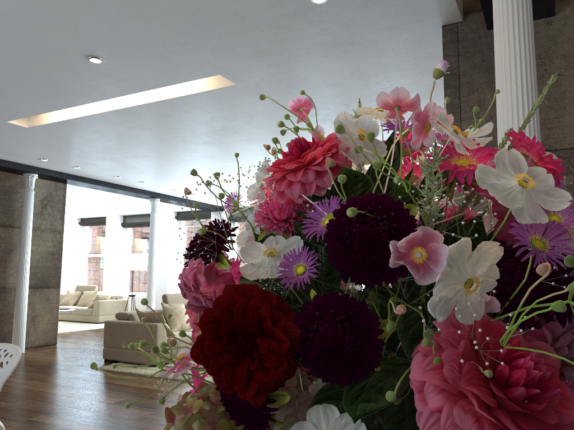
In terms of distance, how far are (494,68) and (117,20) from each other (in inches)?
101

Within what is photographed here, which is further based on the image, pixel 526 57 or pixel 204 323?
pixel 526 57

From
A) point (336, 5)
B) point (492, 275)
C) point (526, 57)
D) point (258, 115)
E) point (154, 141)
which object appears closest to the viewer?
point (492, 275)

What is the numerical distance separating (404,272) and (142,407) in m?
4.89

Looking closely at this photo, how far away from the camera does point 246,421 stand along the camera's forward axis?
1.44 feet

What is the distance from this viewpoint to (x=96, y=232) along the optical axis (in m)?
15.4

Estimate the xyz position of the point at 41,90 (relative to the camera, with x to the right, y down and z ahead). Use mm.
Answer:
(-2346, -1193, 4754)

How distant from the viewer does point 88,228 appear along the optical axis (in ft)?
51.2

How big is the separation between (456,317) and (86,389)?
19.3 ft

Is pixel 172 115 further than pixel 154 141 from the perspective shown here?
No

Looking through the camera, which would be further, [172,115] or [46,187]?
[46,187]

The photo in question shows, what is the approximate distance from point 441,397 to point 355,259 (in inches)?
4.5

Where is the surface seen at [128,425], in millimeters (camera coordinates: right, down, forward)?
(-1329, 1761, 4158)

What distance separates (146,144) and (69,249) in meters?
10.1

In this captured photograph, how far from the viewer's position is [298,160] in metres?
0.49

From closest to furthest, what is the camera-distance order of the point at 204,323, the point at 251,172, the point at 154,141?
the point at 204,323
the point at 154,141
the point at 251,172

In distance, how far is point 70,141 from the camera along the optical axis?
6.57 meters

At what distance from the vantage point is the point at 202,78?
15.7ft

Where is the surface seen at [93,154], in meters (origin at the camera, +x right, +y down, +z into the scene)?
(-2.84, -0.89, 7.31)

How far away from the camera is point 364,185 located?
497mm

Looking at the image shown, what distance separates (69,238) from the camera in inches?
607

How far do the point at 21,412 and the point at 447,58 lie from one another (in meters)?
4.66

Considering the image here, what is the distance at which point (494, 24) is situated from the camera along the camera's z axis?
7.05 ft
